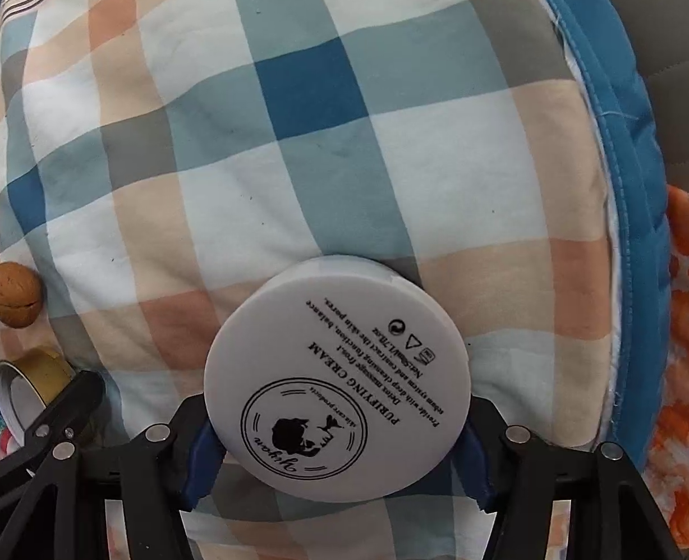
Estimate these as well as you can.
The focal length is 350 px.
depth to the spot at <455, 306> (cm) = 10
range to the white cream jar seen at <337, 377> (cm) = 7
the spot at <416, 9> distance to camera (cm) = 8
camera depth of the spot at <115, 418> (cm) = 12
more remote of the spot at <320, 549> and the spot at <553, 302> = spot at <320, 549>
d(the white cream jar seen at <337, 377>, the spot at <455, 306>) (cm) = 4
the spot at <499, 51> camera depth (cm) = 7
